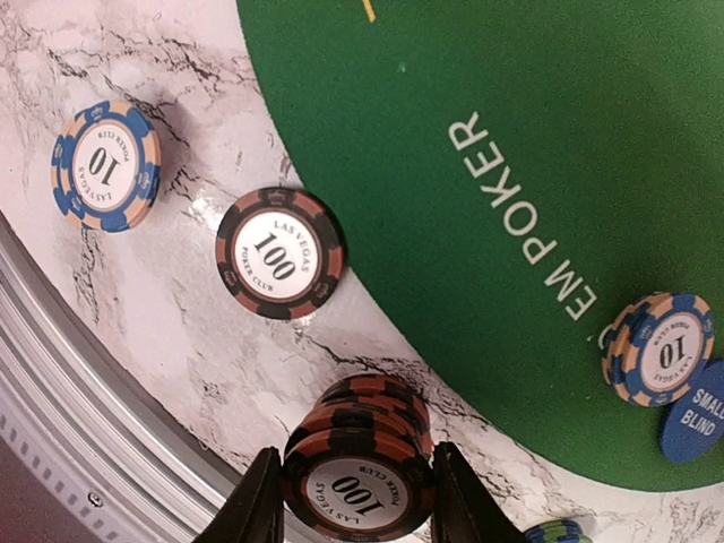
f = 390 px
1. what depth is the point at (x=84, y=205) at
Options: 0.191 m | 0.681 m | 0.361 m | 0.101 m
0.101 m
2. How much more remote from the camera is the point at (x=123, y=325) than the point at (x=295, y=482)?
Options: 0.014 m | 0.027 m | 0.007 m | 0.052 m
0.052 m
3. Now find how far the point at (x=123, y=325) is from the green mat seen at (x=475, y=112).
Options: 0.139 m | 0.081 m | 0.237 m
0.139 m
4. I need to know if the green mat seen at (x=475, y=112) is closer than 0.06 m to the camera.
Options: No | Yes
No
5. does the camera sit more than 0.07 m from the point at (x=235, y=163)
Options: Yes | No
Yes
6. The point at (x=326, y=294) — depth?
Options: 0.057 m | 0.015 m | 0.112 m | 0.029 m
0.112 m
